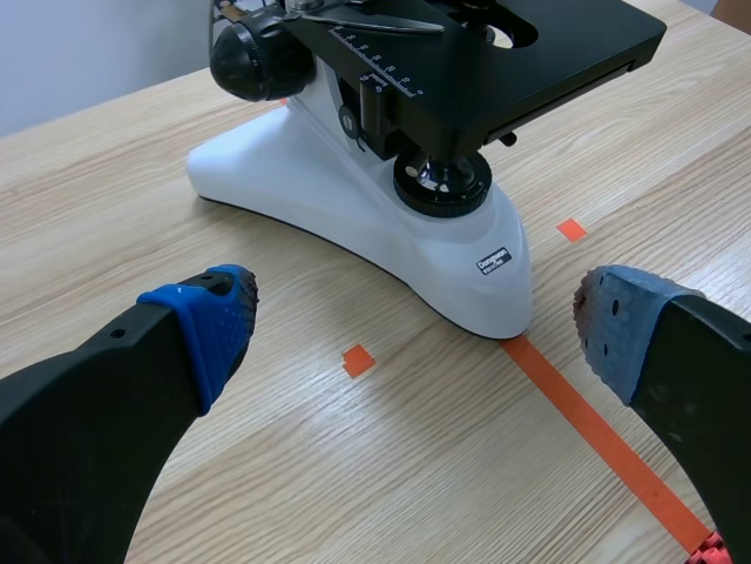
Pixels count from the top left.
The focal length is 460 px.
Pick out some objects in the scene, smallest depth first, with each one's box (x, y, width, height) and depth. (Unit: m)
- orange tape: [500, 336, 210, 217]; 0.267 m
- orange tape: [343, 344, 33, 34]; 0.320 m
- orange tape: [557, 219, 30, 23]; 0.387 m

